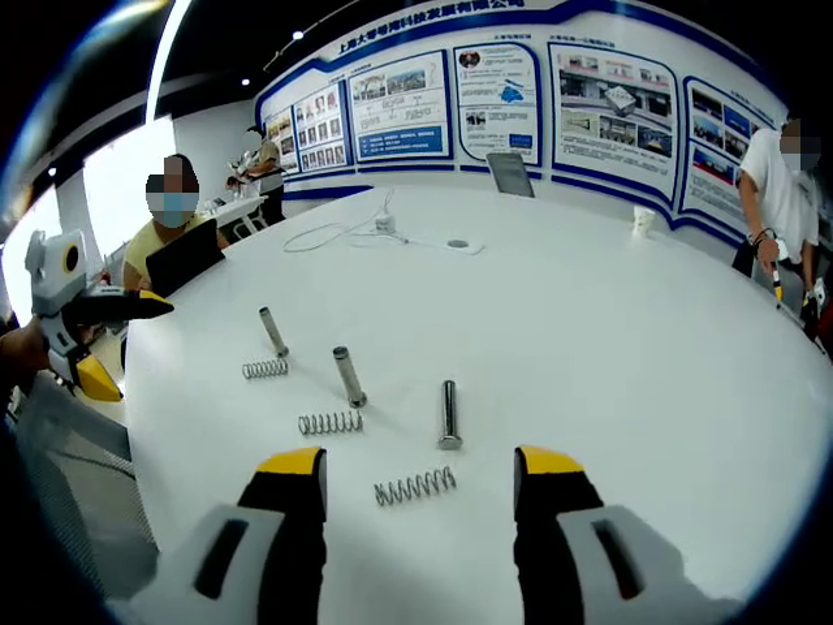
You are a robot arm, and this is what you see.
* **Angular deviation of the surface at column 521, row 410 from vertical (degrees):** 90
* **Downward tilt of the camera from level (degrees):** 35
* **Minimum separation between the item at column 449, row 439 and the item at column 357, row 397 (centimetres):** 6.4
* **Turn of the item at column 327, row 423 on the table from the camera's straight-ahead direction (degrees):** 85
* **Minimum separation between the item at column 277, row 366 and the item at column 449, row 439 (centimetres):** 15.9
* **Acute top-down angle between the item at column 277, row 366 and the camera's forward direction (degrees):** 81
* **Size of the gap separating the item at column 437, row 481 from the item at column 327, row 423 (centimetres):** 4.9
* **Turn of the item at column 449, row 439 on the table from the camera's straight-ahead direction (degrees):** 6
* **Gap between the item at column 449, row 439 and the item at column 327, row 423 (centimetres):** 6.0
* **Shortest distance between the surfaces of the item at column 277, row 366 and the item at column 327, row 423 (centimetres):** 6.9
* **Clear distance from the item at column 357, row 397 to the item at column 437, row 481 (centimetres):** 7.2
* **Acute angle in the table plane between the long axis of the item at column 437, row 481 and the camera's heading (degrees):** 79
